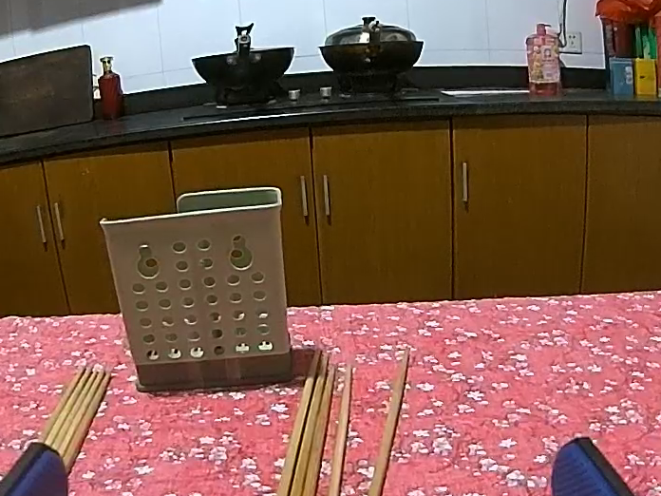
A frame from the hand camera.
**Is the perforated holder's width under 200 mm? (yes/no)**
yes

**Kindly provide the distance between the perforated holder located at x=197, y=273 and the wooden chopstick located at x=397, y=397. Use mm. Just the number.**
174

